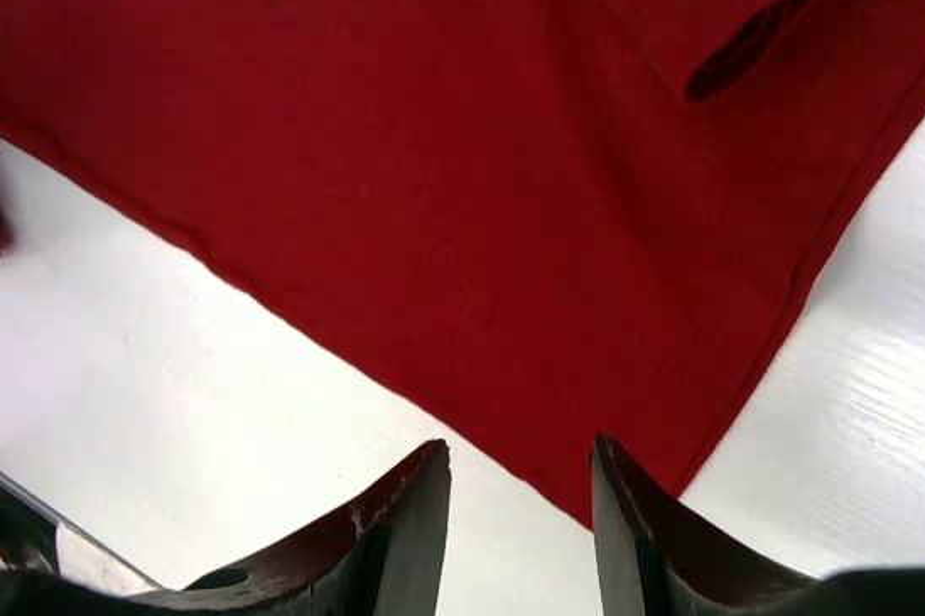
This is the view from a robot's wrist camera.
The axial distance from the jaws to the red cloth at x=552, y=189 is 10 centimeters.
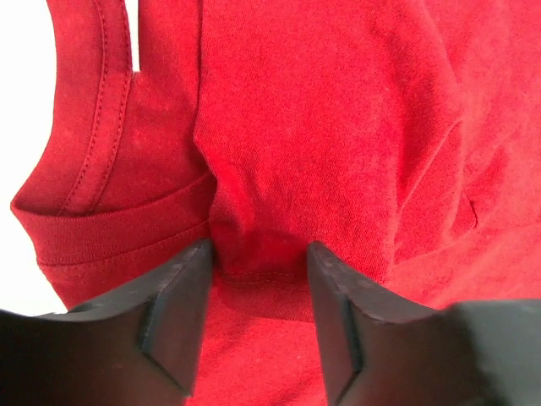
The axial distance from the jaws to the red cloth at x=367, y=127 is 4 centimeters.
